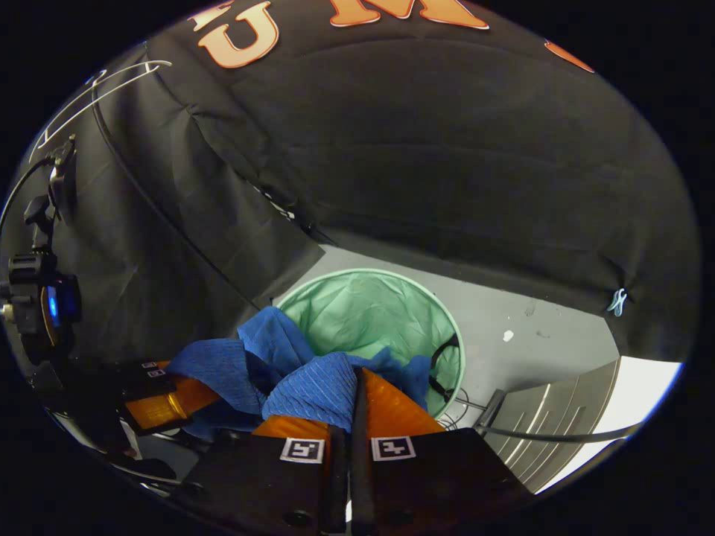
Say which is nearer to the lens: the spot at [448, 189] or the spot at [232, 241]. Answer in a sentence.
The spot at [448, 189] is nearer the lens.

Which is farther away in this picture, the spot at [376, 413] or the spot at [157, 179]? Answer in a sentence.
The spot at [157, 179] is further.

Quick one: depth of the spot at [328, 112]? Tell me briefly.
Estimated at 0.536 m.

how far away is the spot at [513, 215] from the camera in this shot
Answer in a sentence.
Its depth is about 0.637 m.

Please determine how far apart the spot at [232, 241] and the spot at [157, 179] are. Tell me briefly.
Looks like 0.489 m.

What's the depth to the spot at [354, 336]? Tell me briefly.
Close to 0.662 m.

